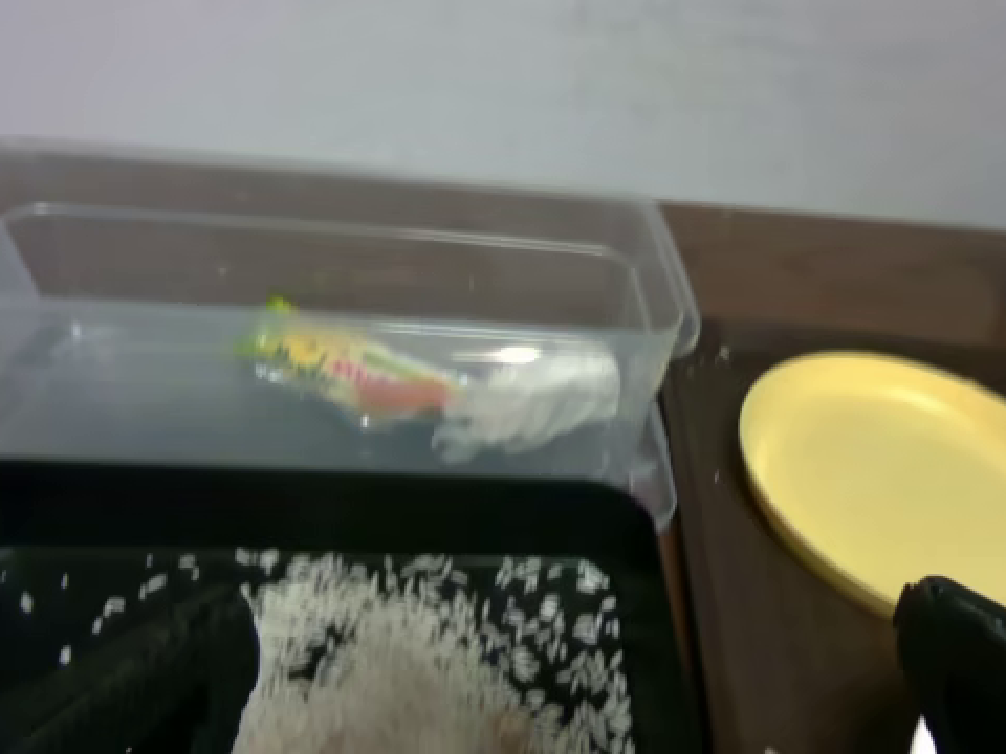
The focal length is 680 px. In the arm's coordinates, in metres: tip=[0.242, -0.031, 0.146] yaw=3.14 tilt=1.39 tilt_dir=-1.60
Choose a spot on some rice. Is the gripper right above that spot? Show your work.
Rice: pixel (466, 650)
Where the gripper would land: below the picture
Error right in the picture: about -0.017 m
Error up in the picture: about 0.085 m
Picture right, in the arm's axes = (cos(yaw), sin(yaw)) = (cos(3.14), sin(3.14)) = (-1.000, 0.002)
Picture up, in the arm's axes = (-sin(yaw), cos(yaw)) = (-0.002, -1.000)
Move = error right * picture right + error up * picture up = -0.017 * (-1.000, 0.002) + 0.085 * (-0.002, -1.000) = (0.017, -0.085) m
Target = tip + move = (0.242, -0.031) + (0.017, -0.085) = (0.259, -0.116) m
Length of the move = sqrt(0.017^2 + (-0.085)^2) = 0.087 m
Lined up (within 0.02 m)? 0.087 >= 0.02, so no
